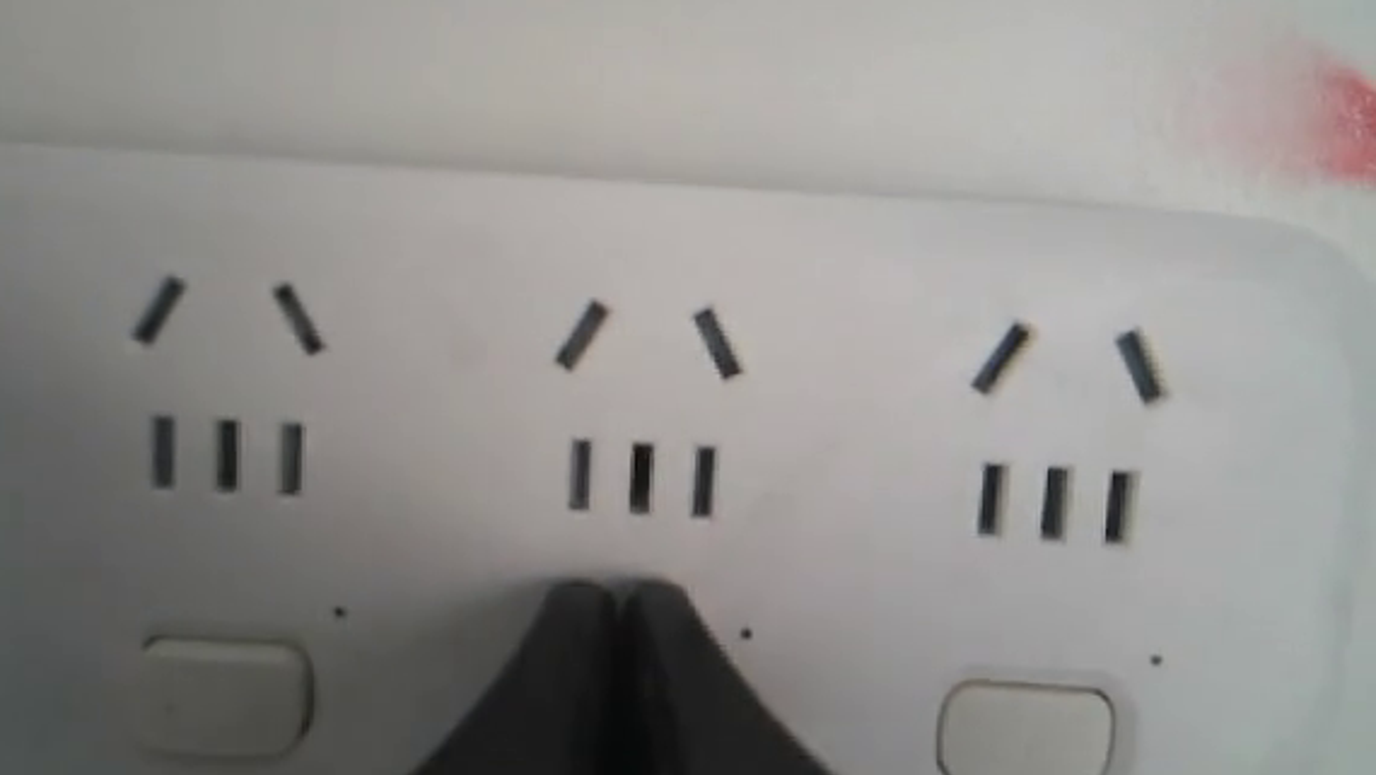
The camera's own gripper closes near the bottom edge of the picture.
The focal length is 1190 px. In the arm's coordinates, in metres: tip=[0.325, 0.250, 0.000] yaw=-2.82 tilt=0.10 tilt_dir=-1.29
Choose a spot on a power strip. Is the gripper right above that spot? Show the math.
Power strip: at (225, 457)
Going straight down, the gripper lands at: (614, 705)
Gap right in the image: about -0.039 m
Gap up in the image: about 0.026 m
Image right, in the arm's axes = (cos(yaw), sin(yaw)) = (cos(-2.82), sin(-2.82)) = (-0.949, -0.316)
Image up, in the arm's axes = (-sin(yaw), cos(yaw)) = (0.316, -0.949)
Move = gap right * image right + gap up * image up = -0.039 * (-0.949, -0.316) + 0.026 * (0.316, -0.949) = (0.045, -0.012) m
Goal = tip + move = (0.325, 0.250) + (0.045, -0.012) = (0.370, 0.238) m
Length of the move = sqrt(0.045^2 + (-0.012)^2) = 0.047 m
Lined up (within 0.02 m)? 0.047 >= 0.02, so no
